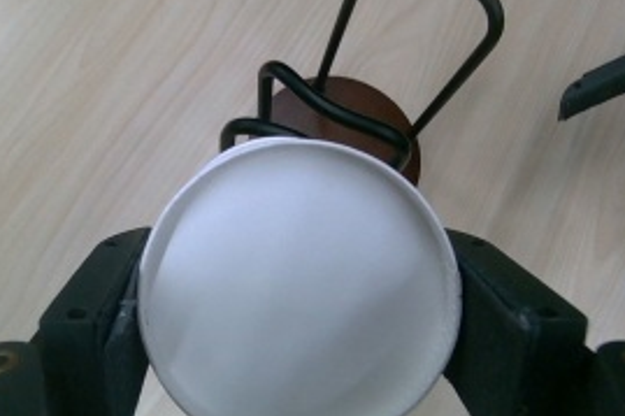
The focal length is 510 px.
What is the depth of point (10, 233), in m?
0.301
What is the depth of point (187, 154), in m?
0.318
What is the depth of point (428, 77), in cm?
33.6
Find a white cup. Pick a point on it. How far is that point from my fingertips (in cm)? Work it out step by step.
Where the fingertips would meet: pixel (285, 266), depth ≈ 11.4 cm
White cup: pixel (300, 280), depth ≈ 8.5 cm
Forward = object depth − fingertip depth = 8.5 − 11.4 = -2.9 cm
Right of the fingertips ≈ 0.0 cm
Down from the fingertips ≈ 0.1 cm
Distance = √(forward² + right² + down²) = √((-2.9)² + 0.0² + 0.1²) = 2.9 cm
